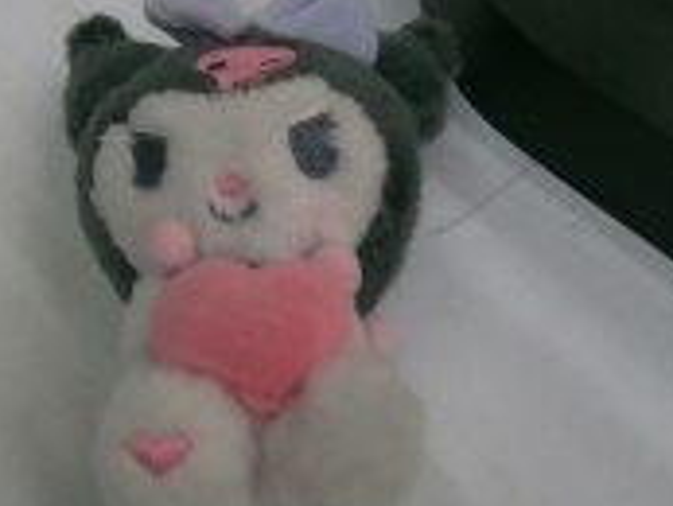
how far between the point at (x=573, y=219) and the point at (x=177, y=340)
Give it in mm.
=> 116mm
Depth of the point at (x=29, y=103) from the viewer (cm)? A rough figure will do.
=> 21cm
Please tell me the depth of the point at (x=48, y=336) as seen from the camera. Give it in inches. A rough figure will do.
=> 7in
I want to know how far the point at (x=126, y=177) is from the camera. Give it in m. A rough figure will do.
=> 0.14m
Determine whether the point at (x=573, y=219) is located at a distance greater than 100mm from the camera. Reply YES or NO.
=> YES
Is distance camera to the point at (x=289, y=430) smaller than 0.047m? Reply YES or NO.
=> NO
